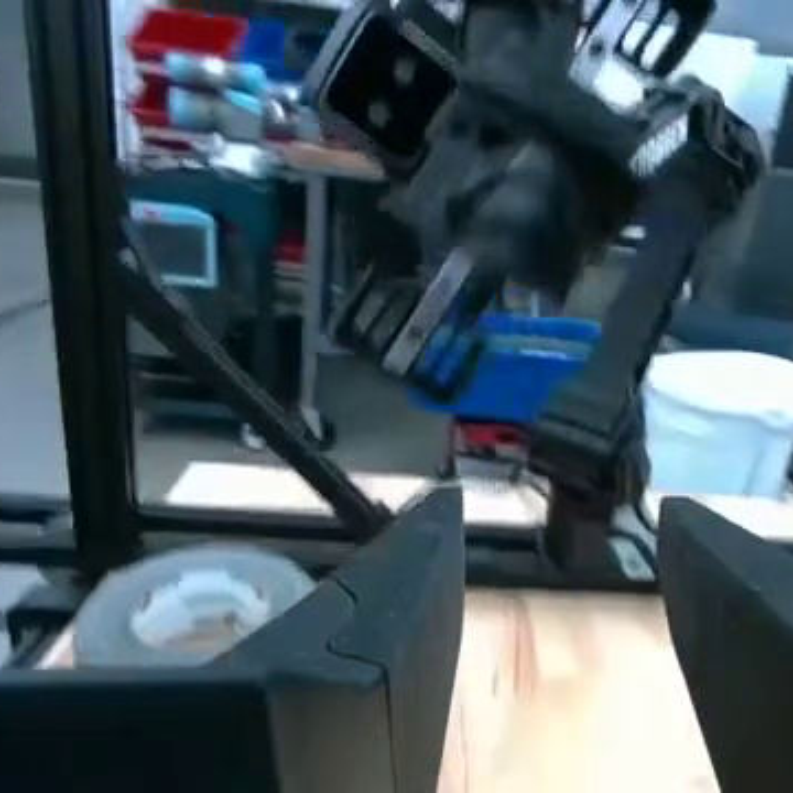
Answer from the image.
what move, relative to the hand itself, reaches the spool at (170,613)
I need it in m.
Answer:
left by 0.219; down by 0.228; forward by 0.276
